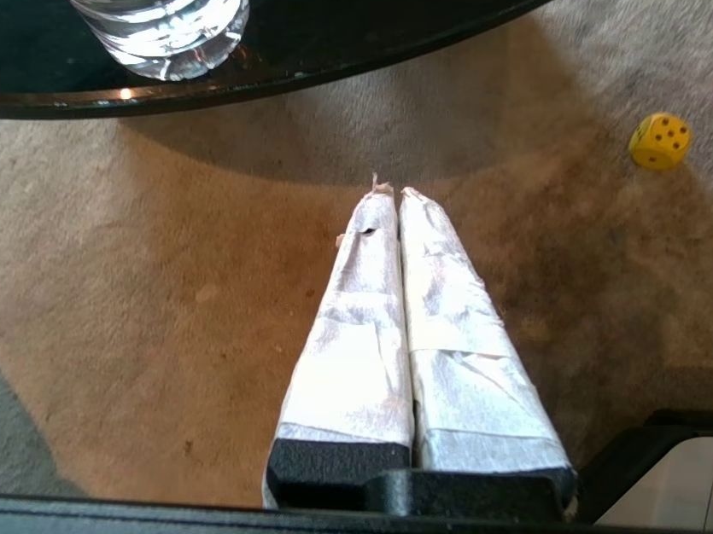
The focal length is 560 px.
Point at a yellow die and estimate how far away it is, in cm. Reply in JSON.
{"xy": [660, 140], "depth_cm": 66.1}
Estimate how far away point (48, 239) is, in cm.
69.9
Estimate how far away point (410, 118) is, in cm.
72.9
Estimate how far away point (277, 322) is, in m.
0.668
